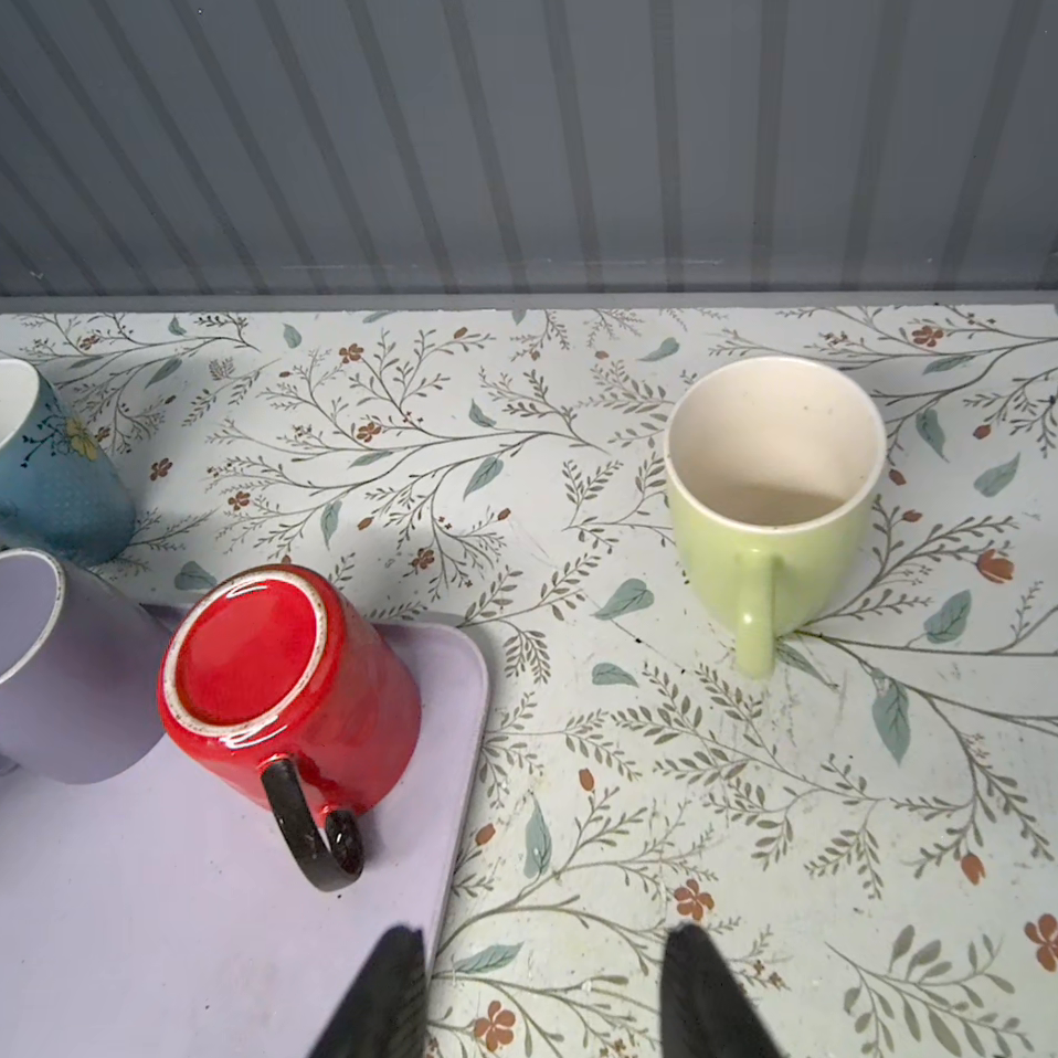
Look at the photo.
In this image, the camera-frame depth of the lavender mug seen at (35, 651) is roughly 12.5 inches.
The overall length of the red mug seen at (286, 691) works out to 4.4 inches.
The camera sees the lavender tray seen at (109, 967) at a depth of 12.9 inches.
